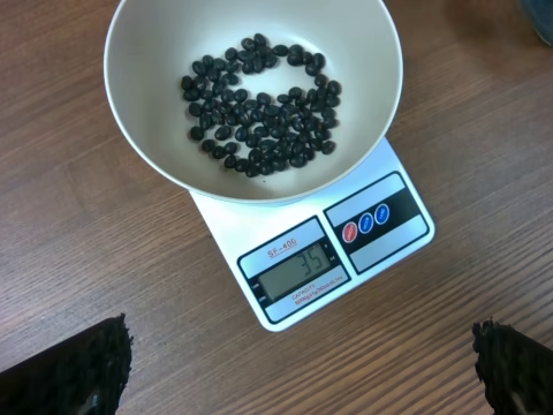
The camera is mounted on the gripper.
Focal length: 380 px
**Estimate the distance from the camera to pixel 98,159.**
Around 31.3 cm.

**quick check: pixel 530,253 or the white bowl at 151,104 closer to cam?**
Closer: the white bowl at 151,104

**Work out how far the white bowl at 151,104 is from the scale at 323,259.**
roughly 16.0 cm

**What depth would a depth sensor at the camera report for the scale at 323,259?**
Roughly 27.8 cm.

**What distance separates the display at 302,268 from the camera?**
Roughly 27.7 cm.

**Measure the display at 302,268 to pixel 55,92, straight line.**
Close to 24.7 cm.

**17 cm — is pixel 55,92 closer than that to the camera?**
no

**Which object has the greater depth, pixel 381,134 or pixel 146,272?**
Pixel 146,272, I'd say.

